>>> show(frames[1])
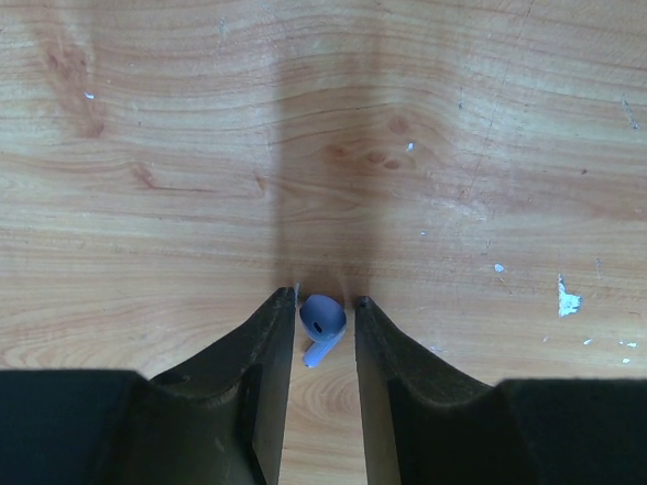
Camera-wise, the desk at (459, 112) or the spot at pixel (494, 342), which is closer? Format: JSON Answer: {"result": "desk at (459, 112)"}
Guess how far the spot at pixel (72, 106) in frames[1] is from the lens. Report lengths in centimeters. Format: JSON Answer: {"result_cm": 12.4}
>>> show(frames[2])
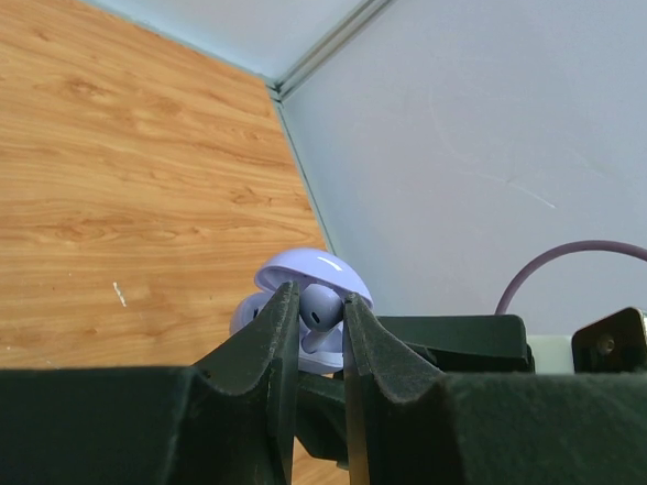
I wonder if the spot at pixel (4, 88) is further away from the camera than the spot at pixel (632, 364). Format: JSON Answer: {"result": true}
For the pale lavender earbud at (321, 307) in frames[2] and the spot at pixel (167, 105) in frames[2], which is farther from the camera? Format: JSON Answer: {"result": "spot at pixel (167, 105) in frames[2]"}
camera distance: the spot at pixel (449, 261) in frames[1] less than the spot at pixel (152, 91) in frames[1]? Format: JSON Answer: {"result": false}
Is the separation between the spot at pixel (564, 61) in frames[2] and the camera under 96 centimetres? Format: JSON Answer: {"result": true}
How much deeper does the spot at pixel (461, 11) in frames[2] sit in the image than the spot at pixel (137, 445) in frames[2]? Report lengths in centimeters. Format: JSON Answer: {"result_cm": 66.9}
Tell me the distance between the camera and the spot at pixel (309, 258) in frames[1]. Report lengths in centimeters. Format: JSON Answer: {"result_cm": 14.3}
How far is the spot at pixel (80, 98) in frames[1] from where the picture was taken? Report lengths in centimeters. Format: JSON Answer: {"result_cm": 12.2}
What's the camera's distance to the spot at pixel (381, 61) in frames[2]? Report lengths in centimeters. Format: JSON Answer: {"result_cm": 78.8}
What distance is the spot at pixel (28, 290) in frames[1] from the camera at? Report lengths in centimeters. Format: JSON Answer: {"result_cm": 16.0}
